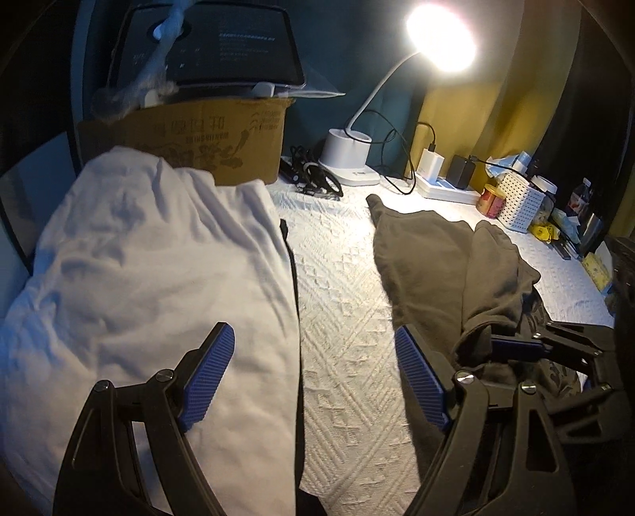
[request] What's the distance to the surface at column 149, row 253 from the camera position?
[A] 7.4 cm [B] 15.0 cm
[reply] B
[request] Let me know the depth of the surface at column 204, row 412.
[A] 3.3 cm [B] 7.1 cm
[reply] B
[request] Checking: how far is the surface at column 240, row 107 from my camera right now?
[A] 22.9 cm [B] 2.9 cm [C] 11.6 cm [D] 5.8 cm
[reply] A
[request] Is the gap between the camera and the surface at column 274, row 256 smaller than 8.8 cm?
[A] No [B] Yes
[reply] A
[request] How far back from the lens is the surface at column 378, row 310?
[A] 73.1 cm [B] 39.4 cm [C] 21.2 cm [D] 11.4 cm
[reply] C
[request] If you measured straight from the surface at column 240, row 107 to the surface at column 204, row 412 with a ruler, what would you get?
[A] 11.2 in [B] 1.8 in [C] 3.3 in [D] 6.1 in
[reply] A
